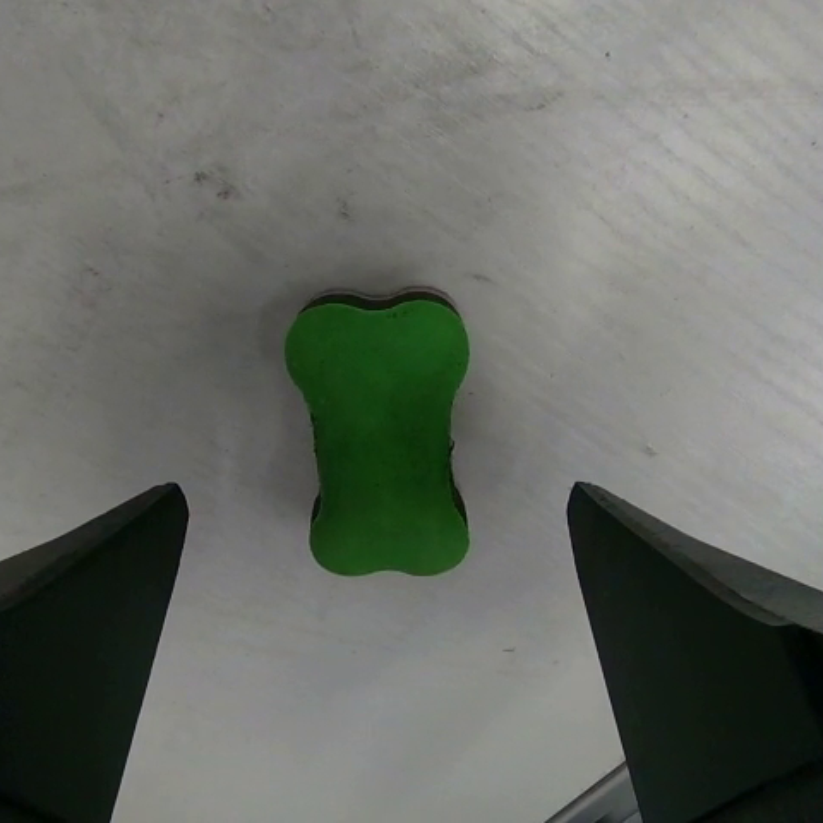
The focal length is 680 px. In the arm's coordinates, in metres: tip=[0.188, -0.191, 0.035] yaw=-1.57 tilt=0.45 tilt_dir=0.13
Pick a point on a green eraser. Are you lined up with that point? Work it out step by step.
Green eraser: pixel (376, 367)
Spot straight below the gripper: (378, 476)
Gap right in the picture ≈ 0.000 m
Gap up in the picture ≈ 0.027 m
Picture right, in the arm's axes = (cos(yaw), sin(yaw)) = (cos(-1.57), sin(-1.57)) = (0.001, -1.000)
Picture up, in the arm's axes = (-sin(yaw), cos(yaw)) = (1.000, 0.001)
Move = gap right · picture right + gap up · picture up = 0.000 · (0.001, -1.000) + 0.027 · (1.000, 0.001) = (0.027, 0.000) m
Target = tip + move = (0.188, -0.191) + (0.027, 0.000) = (0.215, -0.191) m
Length of the move = √(0.027² + 0.000²) = 0.027 m
Lined up (within 0.02 m)? 0.027 ≥ 0.02, so no
